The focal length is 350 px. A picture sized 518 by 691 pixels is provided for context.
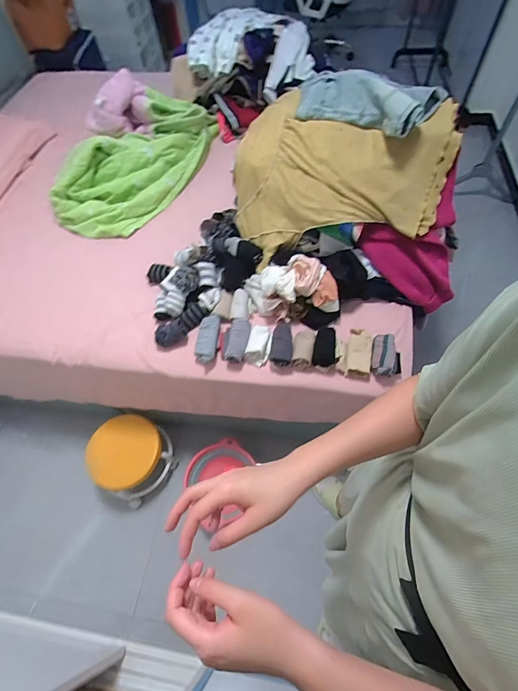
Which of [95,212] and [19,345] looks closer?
[19,345]

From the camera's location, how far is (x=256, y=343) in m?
0.944

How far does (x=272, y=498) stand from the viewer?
13.54 inches

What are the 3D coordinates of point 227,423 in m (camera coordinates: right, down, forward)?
(-0.123, 0.304, 1.351)

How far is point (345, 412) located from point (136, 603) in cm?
97.9

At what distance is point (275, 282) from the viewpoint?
3.077 feet

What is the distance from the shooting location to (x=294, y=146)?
940mm

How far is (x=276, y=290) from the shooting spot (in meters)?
0.950

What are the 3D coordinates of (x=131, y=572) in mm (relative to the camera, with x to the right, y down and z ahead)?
(-462, 818, 1250)

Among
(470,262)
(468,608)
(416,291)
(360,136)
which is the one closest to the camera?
(468,608)

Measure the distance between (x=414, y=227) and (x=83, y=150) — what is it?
115.8 centimetres

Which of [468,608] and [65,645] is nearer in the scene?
[468,608]

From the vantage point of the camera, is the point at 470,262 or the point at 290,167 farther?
the point at 470,262

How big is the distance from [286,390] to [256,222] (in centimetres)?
50.6

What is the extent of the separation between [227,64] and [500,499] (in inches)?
71.30

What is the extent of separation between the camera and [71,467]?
1.427m

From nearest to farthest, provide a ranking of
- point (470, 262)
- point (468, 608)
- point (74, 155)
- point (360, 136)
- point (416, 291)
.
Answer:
1. point (468, 608)
2. point (360, 136)
3. point (416, 291)
4. point (74, 155)
5. point (470, 262)

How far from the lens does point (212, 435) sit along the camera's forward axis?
1359 millimetres

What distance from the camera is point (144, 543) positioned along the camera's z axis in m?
1.302

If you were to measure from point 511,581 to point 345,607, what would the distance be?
396mm

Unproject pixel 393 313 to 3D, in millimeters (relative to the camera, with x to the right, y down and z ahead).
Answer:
(399, -94, 1028)

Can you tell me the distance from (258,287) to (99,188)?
2.462ft

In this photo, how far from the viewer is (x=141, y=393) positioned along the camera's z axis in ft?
3.737
